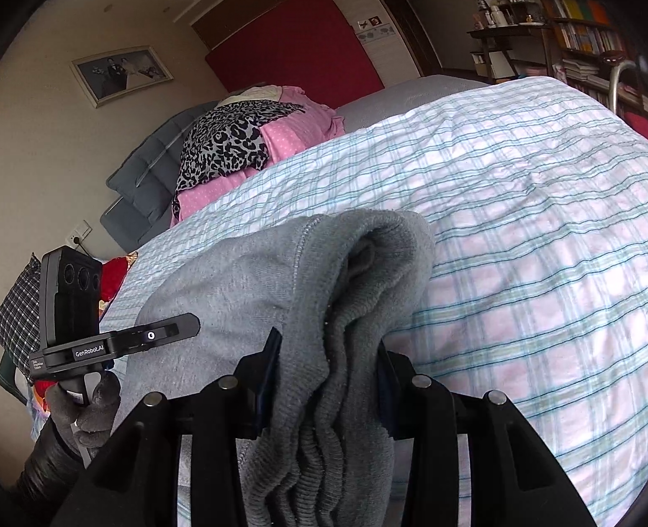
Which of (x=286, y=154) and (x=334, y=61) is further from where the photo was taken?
(x=334, y=61)

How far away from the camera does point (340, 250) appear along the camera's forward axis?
9.7cm

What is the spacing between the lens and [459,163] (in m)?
0.257

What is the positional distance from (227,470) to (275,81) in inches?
142.00

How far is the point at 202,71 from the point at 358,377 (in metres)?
3.730

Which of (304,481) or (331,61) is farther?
(331,61)

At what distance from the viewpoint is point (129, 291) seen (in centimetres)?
57.4

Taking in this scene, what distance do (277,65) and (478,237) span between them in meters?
3.488

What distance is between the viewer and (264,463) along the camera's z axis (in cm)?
7.1

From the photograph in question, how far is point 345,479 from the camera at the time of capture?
0.073 meters

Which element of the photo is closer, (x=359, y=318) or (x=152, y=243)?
(x=359, y=318)

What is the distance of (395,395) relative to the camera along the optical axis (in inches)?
2.81

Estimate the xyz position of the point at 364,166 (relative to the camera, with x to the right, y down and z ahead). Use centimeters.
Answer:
(5.9, -14.2, 35.4)

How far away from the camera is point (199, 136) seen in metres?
1.023

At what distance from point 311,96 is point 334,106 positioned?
1.062 ft

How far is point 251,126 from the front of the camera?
827 millimetres

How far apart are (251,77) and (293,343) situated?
3681 millimetres

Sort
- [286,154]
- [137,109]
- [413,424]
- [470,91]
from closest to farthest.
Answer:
1. [413,424]
2. [470,91]
3. [286,154]
4. [137,109]

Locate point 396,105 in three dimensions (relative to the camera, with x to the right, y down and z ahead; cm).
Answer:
(43.7, -95.5, 130.5)

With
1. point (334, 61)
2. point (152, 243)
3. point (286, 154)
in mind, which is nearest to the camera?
point (152, 243)

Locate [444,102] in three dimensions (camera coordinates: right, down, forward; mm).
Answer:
(215, -288, 357)

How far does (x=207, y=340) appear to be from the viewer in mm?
153

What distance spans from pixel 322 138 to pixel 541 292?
1.194m
